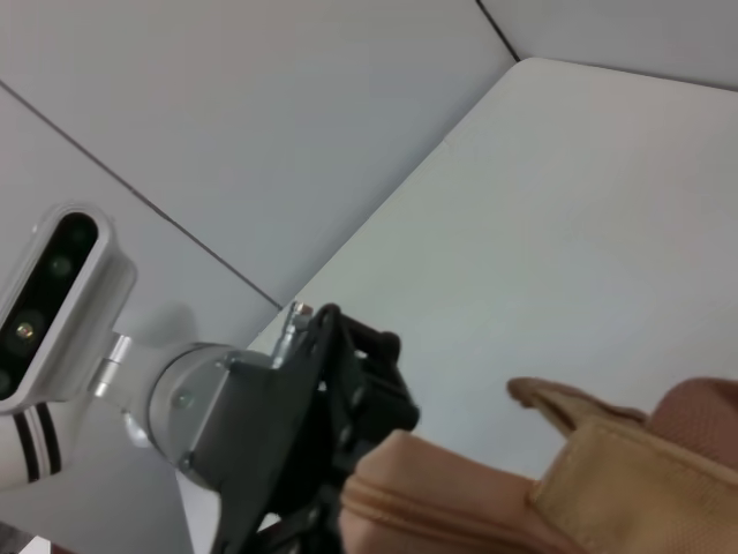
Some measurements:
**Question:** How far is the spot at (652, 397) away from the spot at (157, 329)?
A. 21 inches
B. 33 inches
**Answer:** A

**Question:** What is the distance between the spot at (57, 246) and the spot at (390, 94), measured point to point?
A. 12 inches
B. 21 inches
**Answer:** B

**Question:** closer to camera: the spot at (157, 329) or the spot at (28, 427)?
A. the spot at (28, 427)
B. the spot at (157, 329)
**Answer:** A

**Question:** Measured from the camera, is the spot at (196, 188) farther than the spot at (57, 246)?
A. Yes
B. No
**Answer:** A

